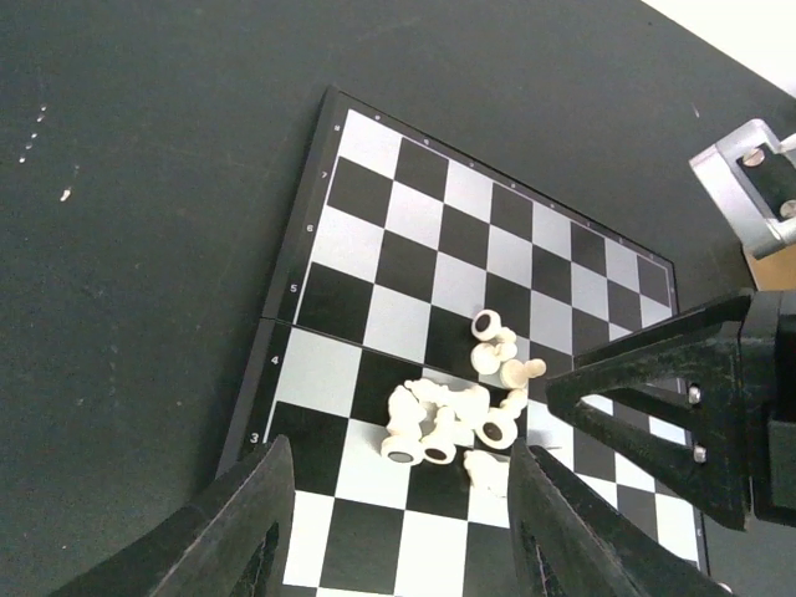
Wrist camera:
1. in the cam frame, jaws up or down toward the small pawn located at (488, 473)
down
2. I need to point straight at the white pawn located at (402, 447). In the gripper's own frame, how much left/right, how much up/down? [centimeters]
0.1 cm left, 6.5 cm down
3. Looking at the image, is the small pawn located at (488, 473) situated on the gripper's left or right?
right
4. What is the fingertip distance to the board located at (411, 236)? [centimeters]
17.0 cm
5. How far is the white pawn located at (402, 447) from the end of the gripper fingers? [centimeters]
10.2 cm
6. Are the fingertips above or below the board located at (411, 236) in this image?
below
